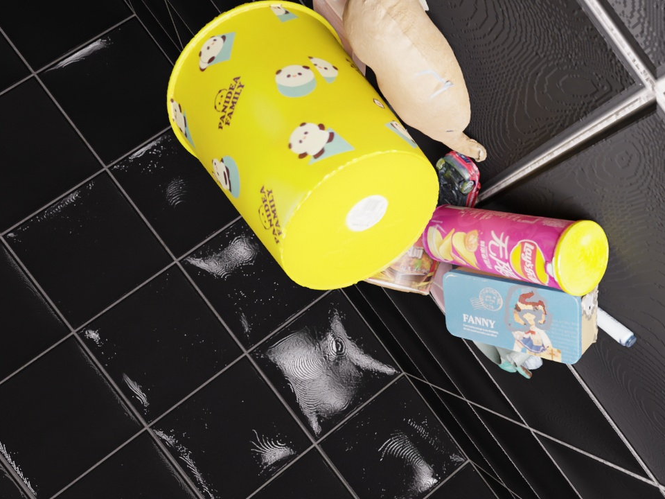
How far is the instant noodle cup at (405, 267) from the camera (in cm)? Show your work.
Endpoints: (366, 282), (420, 240)
Actual span ≈ 10.6 cm
Span in the image = sqrt((420 - 366)^2 + (282 - 240)^2) = 68 px
Focal length ≈ 640 px
Depth = focal length * actual span / span in the image = 640 * 10.6 / 68 = 99.8 cm
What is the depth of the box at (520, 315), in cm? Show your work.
Endpoints: (444, 305), (597, 329)
Actual span ≈ 17.6 cm
Span in the image = sqrt((597 - 444)^2 + (329 - 305)^2) = 155 px
Depth = focal length * actual span / span in the image = 640 * 17.6 / 155 = 72.7 cm
